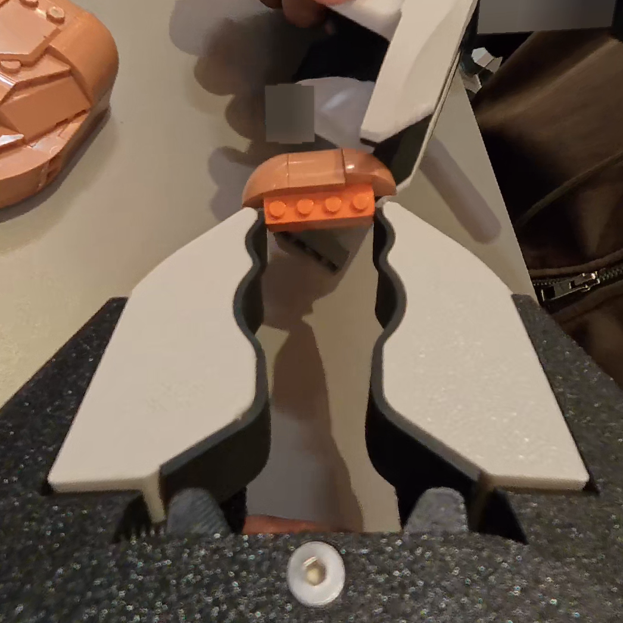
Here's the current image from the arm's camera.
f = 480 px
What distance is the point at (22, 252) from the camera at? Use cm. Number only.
14.4
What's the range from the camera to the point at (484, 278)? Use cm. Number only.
9.7
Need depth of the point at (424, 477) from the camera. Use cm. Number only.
7.3
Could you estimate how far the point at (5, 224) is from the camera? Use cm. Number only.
14.4
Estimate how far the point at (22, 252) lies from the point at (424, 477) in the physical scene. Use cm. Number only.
13.2
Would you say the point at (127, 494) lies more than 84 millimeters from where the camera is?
no
